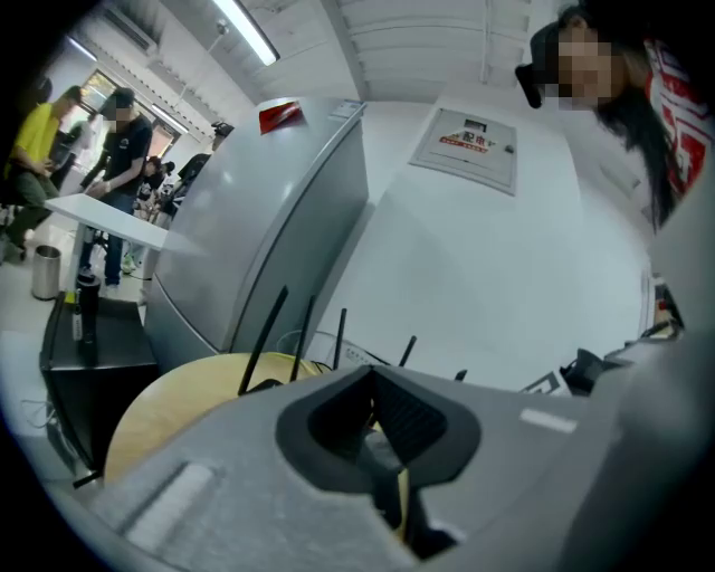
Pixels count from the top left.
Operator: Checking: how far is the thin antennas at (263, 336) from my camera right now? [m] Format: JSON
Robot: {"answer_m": 0.222}
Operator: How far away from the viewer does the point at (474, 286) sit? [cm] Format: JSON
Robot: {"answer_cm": 47.8}
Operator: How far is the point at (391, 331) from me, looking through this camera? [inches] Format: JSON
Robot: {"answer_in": 20.7}
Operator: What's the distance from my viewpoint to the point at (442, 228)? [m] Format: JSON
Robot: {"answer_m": 0.537}
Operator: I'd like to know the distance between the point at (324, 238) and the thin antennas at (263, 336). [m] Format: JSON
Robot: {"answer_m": 0.468}
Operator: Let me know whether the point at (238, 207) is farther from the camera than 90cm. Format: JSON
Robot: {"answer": false}
